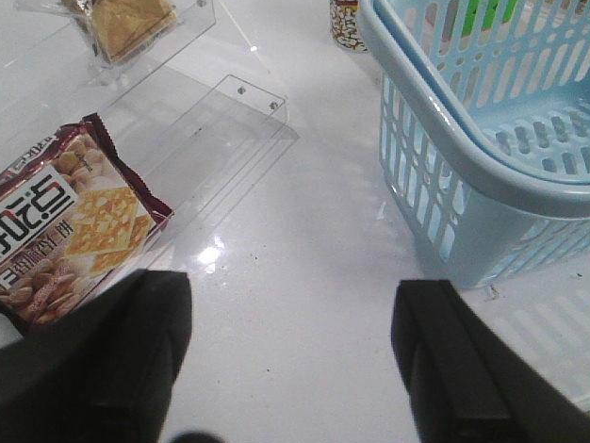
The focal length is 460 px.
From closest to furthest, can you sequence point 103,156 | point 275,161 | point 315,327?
point 103,156
point 315,327
point 275,161

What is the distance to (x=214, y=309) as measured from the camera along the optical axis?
39.5 cm

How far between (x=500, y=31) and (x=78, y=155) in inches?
14.33

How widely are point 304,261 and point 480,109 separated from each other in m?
0.242

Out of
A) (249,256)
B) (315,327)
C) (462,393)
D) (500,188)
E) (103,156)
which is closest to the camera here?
(462,393)

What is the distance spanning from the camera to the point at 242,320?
389mm

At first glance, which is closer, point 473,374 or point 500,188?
point 473,374

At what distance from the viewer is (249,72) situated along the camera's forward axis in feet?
1.834

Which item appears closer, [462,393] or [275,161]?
[462,393]

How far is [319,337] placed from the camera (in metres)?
0.378

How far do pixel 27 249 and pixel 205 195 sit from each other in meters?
0.170

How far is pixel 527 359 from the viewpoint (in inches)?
14.31

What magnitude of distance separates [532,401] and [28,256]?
1.119ft

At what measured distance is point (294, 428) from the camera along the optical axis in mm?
344

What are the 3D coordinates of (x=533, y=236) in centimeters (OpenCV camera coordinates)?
(15.2, 0.9, 29.6)

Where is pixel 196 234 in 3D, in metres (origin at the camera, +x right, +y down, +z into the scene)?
(-0.092, 0.012, 0.436)

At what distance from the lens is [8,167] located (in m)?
0.329

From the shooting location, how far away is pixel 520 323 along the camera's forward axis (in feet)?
1.237

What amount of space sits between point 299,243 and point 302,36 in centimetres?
31.0

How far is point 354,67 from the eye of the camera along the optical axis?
555 millimetres

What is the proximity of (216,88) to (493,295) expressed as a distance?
373 mm

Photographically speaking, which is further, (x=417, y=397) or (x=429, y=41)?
(x=429, y=41)

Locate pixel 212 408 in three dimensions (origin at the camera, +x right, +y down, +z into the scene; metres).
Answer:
(-0.061, 0.139, 0.353)
